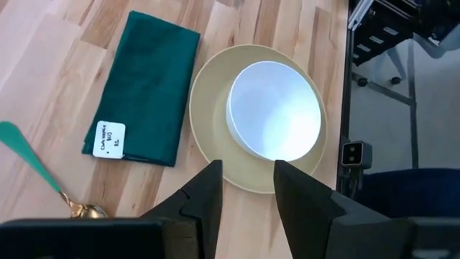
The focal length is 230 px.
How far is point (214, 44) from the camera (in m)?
0.419
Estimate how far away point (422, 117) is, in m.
1.990
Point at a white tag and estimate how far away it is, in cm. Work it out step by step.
Location: (109, 139)
Opposite edges: (107, 157), (112, 122)
Apparent span = √((112 - 107)² + (157 - 122)²) = 35 px
Actual span ≈ 4.9 cm
Distance = focal length × actual span / apparent span = 230 × 4.9 / 35 = 32.2 cm
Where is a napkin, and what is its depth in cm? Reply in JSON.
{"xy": [142, 103], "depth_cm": 34.4}
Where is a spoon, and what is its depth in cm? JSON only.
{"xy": [13, 139], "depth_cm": 28.7}
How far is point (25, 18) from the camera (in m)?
0.321
